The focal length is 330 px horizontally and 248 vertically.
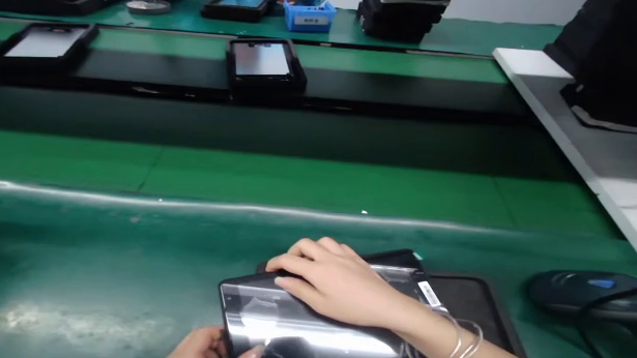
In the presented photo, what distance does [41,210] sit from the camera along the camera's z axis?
1.201 feet

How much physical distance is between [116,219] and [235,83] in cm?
41.0

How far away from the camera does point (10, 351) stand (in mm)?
271

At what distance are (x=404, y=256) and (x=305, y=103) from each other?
1.367ft

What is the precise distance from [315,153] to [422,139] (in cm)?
19.8

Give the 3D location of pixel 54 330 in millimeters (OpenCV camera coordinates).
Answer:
(-254, 192, 285)

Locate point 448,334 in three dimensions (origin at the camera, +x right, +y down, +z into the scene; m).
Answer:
(0.098, 0.157, 0.257)

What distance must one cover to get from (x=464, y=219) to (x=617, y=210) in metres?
0.21

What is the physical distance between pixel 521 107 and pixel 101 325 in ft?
2.73

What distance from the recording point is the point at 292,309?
302 mm

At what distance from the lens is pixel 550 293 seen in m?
0.36

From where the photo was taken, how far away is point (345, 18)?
1017 millimetres

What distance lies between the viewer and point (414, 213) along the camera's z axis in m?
0.45

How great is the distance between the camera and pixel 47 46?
662 millimetres

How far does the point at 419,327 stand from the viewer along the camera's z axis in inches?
10.15

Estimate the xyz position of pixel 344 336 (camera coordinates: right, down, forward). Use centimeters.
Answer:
(2.3, 18.9, 29.4)

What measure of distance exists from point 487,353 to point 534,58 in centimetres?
87.8

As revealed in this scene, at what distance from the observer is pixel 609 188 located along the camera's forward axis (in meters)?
0.51
